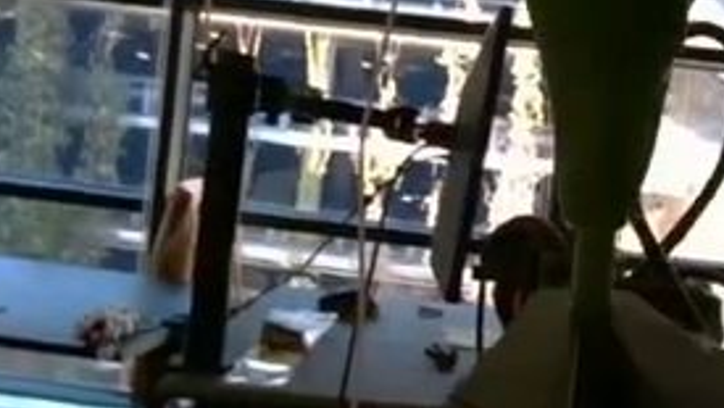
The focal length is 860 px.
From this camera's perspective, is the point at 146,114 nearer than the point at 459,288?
No

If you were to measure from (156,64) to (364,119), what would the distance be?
7.874 ft

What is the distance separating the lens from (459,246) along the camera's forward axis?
1.055 metres

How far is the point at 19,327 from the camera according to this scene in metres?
2.067

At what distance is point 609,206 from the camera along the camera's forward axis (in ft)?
0.306

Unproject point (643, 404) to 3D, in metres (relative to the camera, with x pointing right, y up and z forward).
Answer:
(0.026, -0.019, 0.077)

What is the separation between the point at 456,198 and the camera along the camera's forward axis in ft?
3.579

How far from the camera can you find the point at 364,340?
51.35 inches

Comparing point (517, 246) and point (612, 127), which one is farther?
point (517, 246)

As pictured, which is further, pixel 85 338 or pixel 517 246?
pixel 85 338

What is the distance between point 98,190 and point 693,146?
2.298 metres

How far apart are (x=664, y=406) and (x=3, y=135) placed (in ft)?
12.430

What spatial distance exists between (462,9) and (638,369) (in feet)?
10.600

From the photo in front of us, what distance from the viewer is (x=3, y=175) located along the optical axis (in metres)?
3.594

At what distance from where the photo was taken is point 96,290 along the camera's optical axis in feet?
8.061

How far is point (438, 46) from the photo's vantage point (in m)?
3.230

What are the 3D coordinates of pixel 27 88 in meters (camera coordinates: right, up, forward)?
(-1.271, 0.454, 3.560)
